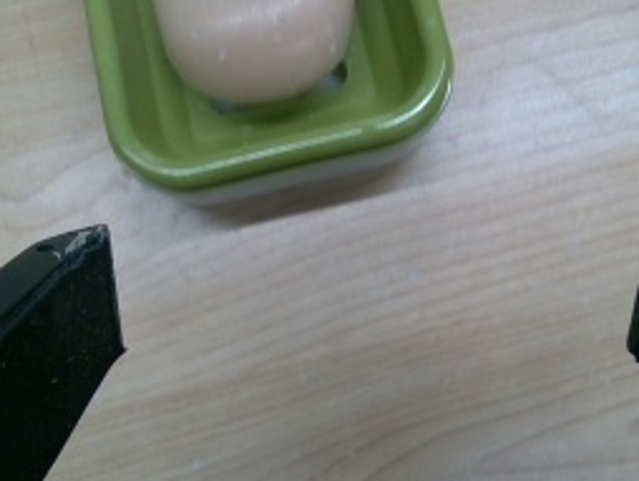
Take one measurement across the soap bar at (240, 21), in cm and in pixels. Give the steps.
Actual size ~ 5.1 cm
Endpoints: (159, 21), (350, 21)
Size in the image = 350 - 159 = 191 px
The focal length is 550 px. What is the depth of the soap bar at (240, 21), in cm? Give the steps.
Depth = focal length * actual size / size in the image = 550 * 5.1 / 191 = 14.7 cm
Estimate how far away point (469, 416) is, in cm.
16.6
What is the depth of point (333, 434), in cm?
16.7
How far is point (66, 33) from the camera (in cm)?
18.1
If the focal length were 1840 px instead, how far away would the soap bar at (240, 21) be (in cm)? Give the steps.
Depth = focal length * actual size / size in the image = 1840 * 5.1 / 191 = 49.1 cm
